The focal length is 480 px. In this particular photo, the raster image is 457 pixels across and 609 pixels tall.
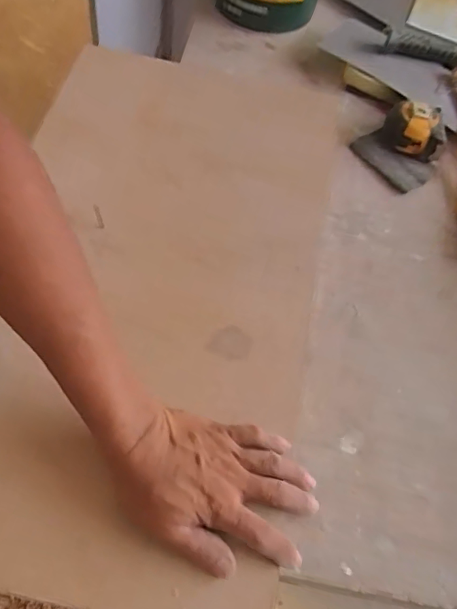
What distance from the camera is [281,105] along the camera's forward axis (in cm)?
70.4

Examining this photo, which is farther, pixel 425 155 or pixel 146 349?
pixel 425 155

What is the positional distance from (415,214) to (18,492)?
54.8 cm

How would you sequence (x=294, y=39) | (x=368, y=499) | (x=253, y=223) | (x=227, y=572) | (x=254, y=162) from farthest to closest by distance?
(x=294, y=39), (x=254, y=162), (x=253, y=223), (x=368, y=499), (x=227, y=572)

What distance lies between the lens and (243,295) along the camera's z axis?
1.685ft

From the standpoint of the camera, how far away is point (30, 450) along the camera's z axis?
40.7 cm

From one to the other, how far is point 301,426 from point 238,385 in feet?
0.244

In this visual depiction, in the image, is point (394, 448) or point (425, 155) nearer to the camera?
point (394, 448)

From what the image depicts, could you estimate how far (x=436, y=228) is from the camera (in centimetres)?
62.3

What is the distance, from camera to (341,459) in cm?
46.2

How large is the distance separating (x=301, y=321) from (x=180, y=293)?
13.3 centimetres

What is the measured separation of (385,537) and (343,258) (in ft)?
1.011

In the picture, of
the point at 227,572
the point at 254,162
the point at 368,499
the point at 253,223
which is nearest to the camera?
the point at 227,572

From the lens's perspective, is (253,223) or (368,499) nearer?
(368,499)

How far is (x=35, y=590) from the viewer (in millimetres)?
346

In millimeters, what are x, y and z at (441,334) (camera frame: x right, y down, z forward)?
(232, 35, 548)

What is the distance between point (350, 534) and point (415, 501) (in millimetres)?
73

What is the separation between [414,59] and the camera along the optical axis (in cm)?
75.2

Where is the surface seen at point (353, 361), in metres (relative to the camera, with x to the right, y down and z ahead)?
(0.133, 0.062, 0.525)

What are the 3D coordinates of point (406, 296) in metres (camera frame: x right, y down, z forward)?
(0.202, -0.007, 0.572)

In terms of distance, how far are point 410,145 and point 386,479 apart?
1.438ft

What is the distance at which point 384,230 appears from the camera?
2.028ft

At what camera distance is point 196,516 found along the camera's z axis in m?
0.363
